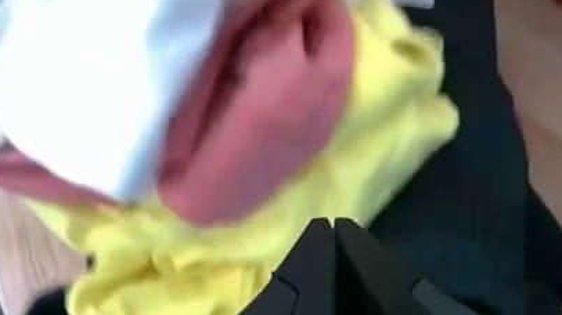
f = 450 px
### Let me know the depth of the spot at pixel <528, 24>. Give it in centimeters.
Approx. 30.6 centimeters

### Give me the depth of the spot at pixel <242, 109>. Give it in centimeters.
Approx. 14.4 centimeters

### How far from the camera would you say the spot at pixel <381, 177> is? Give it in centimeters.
Approx. 16.9 centimeters

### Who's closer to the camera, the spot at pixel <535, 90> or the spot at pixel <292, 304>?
The spot at pixel <292, 304>

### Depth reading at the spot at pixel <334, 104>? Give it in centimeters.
Approx. 14.9 centimeters

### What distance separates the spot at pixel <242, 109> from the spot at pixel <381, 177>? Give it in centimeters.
Approx. 6.1 centimeters

